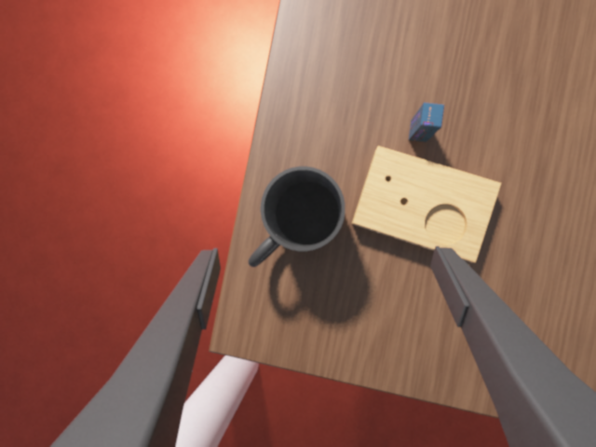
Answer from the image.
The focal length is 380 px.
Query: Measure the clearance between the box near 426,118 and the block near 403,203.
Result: approx. 2.1 centimetres
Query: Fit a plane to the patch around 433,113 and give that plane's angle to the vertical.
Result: approx. 90 degrees
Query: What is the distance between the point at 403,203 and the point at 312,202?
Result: approx. 9.2 centimetres
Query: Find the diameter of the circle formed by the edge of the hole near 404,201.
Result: approx. 0.8 centimetres
